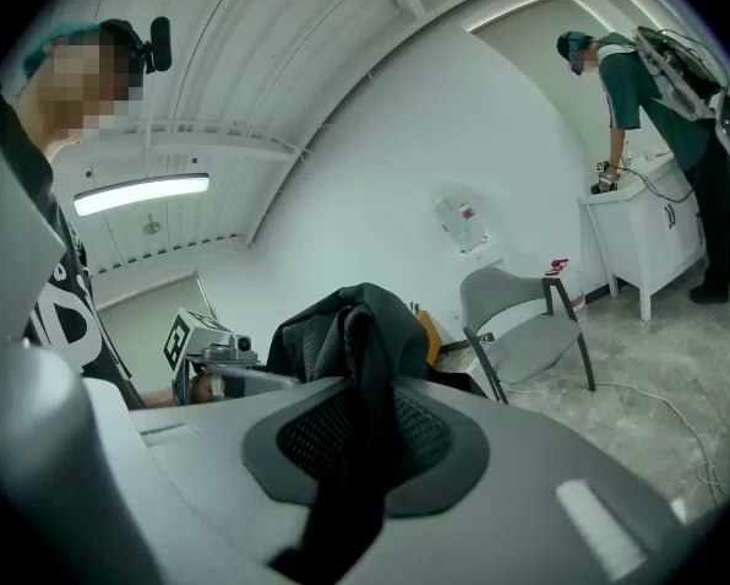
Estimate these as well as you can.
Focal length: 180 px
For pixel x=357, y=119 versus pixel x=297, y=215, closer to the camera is pixel x=357, y=119.
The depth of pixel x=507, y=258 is 1.3 m.
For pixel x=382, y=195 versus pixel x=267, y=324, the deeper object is pixel x=267, y=324.
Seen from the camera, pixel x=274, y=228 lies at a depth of 2.7 m.
